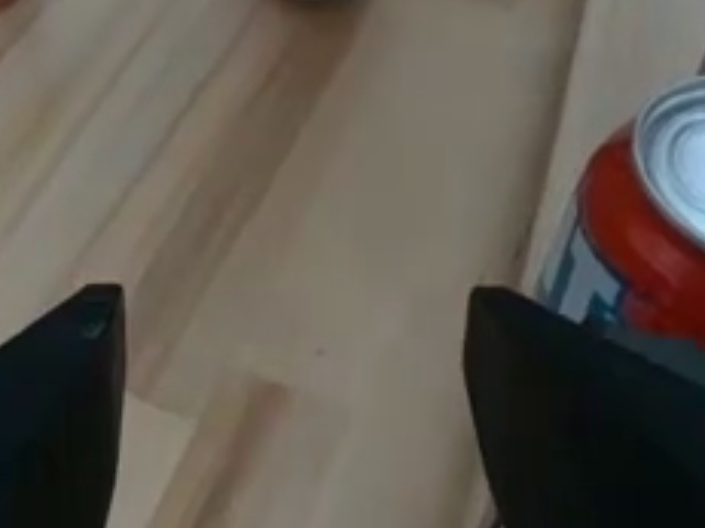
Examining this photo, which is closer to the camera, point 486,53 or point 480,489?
point 480,489

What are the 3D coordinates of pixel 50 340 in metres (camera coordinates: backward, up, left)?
(-0.087, -0.007, 0.027)

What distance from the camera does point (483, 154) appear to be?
0.434 m

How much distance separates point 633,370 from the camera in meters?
0.089

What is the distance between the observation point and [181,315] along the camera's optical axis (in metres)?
0.366

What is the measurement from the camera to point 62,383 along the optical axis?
7.8 cm

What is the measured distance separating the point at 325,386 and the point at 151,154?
0.130 metres

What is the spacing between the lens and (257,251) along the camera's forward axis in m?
0.388

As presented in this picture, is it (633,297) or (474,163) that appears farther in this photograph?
(474,163)

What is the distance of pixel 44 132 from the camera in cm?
41.4

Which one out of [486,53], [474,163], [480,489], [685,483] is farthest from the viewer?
[486,53]

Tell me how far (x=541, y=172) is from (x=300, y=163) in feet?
0.333

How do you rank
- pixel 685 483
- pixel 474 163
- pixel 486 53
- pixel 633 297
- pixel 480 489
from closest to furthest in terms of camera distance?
pixel 685 483, pixel 633 297, pixel 480 489, pixel 474 163, pixel 486 53

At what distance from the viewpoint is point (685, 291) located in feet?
0.647

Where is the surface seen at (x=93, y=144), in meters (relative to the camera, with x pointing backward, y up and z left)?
(-0.412, 0.051, 0.112)

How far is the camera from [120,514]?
12.52 inches

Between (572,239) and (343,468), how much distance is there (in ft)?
0.487

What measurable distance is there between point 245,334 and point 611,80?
0.176m

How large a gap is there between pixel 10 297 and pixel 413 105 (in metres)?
0.196

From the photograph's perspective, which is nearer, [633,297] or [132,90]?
[633,297]

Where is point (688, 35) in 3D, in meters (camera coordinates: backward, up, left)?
(-0.423, 0.096, -0.137)

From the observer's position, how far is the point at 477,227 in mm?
408

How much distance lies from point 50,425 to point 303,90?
15.18 inches
